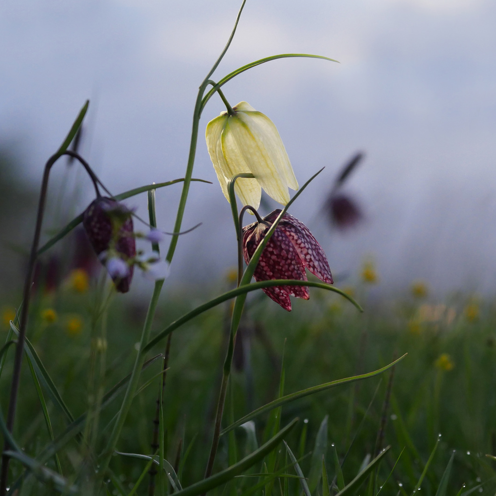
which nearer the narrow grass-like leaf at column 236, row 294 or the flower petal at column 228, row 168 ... the narrow grass-like leaf
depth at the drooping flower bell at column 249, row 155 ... 30.4 cm
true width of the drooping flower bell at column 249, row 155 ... 2.9 cm
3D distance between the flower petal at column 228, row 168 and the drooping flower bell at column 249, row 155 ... 1.2 cm
